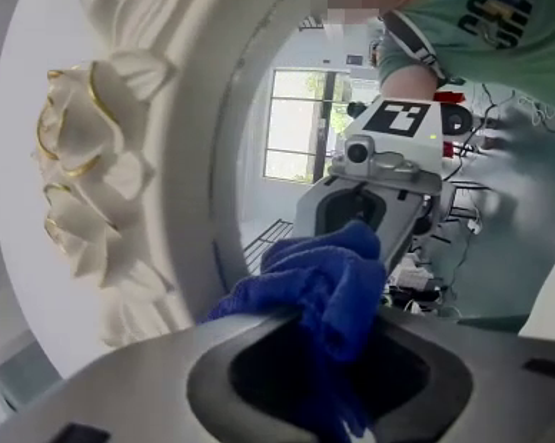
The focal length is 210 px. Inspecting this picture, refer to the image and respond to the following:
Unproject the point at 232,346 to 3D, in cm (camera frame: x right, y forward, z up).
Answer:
(-1.6, 7.0, -4.2)

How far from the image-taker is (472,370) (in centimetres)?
4.1

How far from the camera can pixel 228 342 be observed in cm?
7.3

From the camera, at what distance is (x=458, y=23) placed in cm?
24.1

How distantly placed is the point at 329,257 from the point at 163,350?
0.075m

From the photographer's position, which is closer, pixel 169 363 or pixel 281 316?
pixel 169 363

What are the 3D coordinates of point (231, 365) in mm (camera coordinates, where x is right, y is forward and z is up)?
(-16, 62, -44)

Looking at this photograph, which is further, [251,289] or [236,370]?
[251,289]

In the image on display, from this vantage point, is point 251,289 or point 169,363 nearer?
point 169,363

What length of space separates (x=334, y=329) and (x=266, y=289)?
0.112ft

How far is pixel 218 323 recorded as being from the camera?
0.281 feet

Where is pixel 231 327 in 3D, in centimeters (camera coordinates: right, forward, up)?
(-1.9, 8.1, -4.1)

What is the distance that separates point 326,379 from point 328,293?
0.126ft

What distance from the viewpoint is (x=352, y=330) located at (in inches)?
3.10

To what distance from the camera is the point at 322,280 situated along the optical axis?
0.309ft

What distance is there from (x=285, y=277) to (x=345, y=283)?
0.087 feet

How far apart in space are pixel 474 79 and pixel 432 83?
0.117 metres

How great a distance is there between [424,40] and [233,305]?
632 mm

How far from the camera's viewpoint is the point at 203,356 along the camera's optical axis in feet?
0.217

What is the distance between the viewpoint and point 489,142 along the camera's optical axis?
4.705 feet

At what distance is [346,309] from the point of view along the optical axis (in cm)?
8.2
